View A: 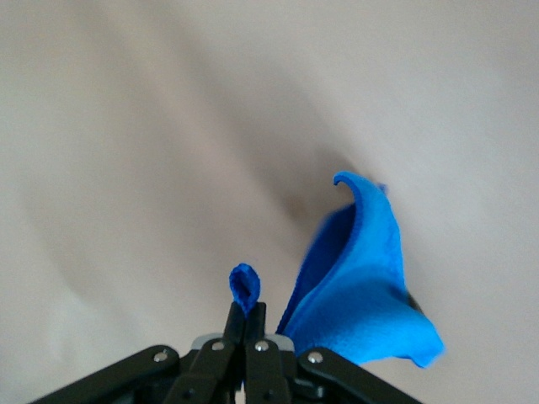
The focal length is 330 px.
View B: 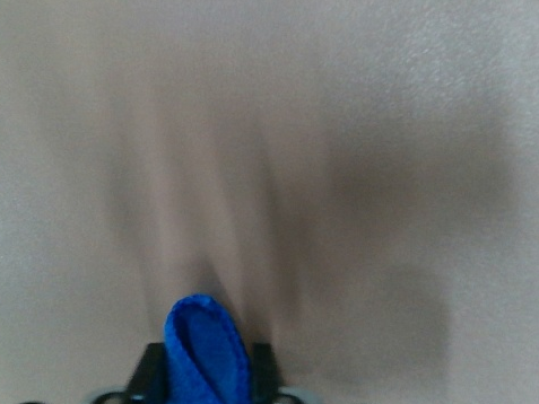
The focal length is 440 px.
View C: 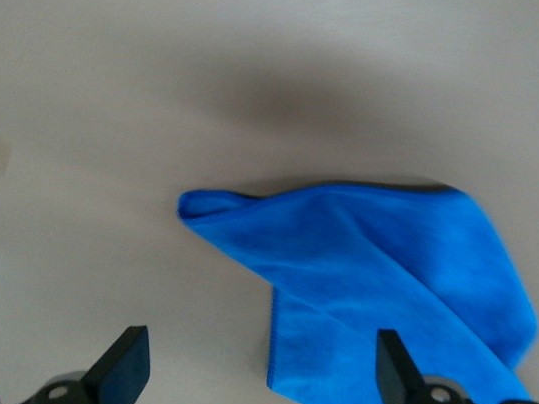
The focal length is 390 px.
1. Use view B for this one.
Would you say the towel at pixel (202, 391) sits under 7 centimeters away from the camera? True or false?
false
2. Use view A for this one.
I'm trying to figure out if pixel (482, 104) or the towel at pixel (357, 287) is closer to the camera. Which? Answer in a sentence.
That would be the towel at pixel (357, 287).
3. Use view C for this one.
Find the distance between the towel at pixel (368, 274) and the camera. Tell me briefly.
Estimated at 25.2 centimeters.
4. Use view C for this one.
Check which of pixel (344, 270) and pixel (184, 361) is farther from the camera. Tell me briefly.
pixel (184, 361)
